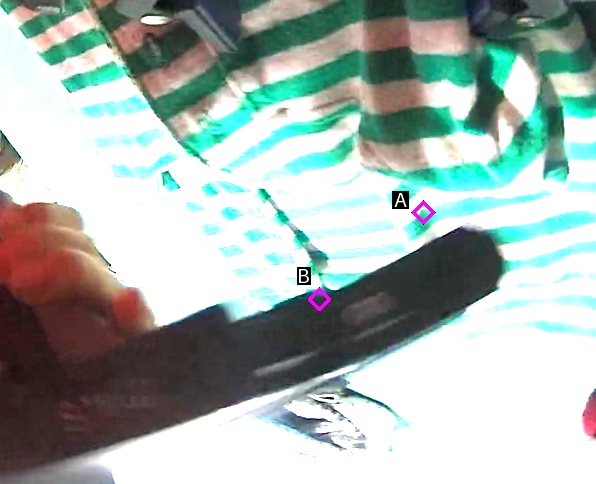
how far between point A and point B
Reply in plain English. It's about 0.14 m.
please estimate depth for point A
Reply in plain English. Maybe 0.24 m.
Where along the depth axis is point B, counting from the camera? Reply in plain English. Its depth is about 0.11 m.
